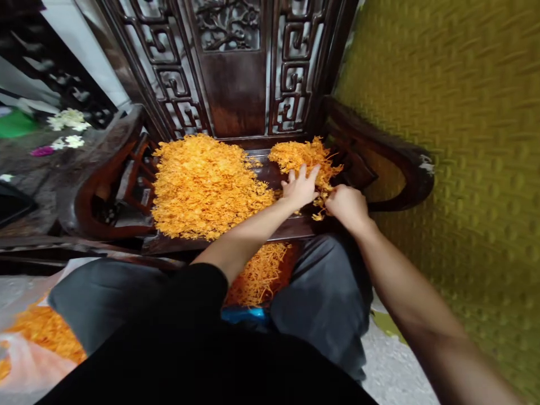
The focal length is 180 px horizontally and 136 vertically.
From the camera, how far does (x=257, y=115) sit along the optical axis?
0.578 metres

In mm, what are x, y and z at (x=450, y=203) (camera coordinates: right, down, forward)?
(323, 1, 343)

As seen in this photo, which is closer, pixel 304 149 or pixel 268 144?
pixel 304 149

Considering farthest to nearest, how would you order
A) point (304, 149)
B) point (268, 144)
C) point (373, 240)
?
point (268, 144)
point (304, 149)
point (373, 240)

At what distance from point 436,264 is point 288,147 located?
0.542 m

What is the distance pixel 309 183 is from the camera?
445mm

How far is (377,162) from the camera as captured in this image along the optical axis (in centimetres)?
49.8

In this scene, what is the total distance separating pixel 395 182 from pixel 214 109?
1.906 ft

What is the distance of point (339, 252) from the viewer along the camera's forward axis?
0.389m

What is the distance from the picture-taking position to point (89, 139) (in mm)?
413

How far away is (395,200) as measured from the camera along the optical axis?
1.250 ft

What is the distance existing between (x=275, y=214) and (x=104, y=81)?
71.0cm

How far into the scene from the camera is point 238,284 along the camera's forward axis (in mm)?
507

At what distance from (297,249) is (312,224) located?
5.17 inches

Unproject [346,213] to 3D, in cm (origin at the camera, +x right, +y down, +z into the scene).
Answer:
(15.4, 2.9, 36.8)

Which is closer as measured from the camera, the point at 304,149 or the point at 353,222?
the point at 353,222

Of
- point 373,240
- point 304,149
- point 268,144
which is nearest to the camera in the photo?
point 373,240

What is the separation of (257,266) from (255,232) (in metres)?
0.324

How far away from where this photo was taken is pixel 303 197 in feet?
1.350

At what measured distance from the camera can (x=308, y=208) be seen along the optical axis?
0.534 metres

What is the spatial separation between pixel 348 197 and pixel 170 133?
61.1cm

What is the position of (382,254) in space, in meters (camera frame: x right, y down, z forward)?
(0.195, 0.118, 0.320)
